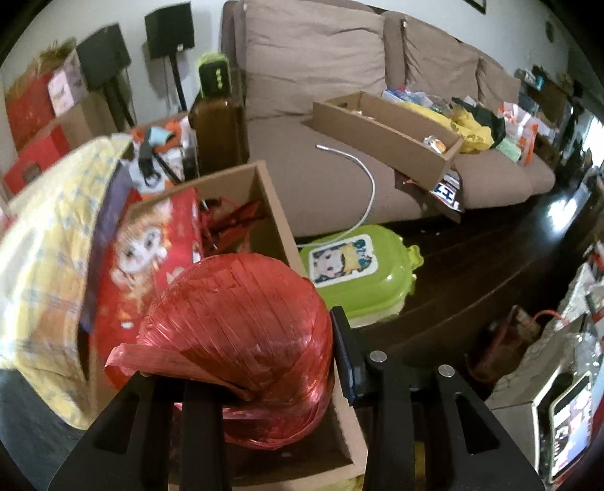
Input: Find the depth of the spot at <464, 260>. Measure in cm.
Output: Roughly 81.6 cm.
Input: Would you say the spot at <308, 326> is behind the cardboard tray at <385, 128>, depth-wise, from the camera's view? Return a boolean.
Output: False
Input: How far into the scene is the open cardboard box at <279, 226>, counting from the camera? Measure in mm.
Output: Roughly 240 mm.
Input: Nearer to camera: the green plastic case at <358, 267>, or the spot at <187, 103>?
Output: That's the green plastic case at <358, 267>.
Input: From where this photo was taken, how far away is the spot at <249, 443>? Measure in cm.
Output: Its depth is about 7.8 cm.
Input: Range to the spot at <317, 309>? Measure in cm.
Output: Estimated at 9.5 cm.
